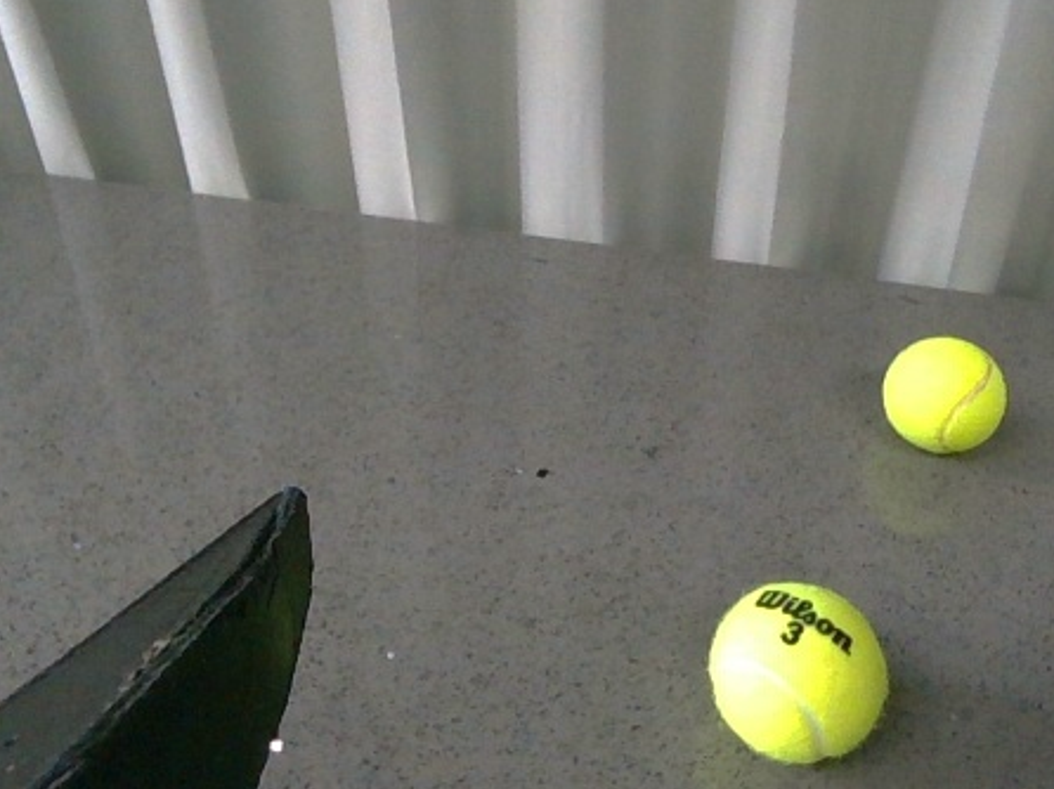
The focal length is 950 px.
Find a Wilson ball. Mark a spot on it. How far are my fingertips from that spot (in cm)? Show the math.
Where the fingertips would meet: at (684, 529), depth ≈ 10.2 cm
Wilson ball: at (795, 660), depth ≈ 35.5 cm
Ahead = object depth - fingertip depth = 35.5 - 10.2 = 25.3 cm
Right of the fingertips ≈ 6.4 cm
Down from the fingertips ≈ 10.3 cm
Total distance = √(ahead² + right² + down²) = √(25.3² + 6.4² + 10.3²) = 28.1 cm
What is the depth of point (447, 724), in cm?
38.6
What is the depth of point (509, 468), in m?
0.53
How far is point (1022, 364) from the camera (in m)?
0.64
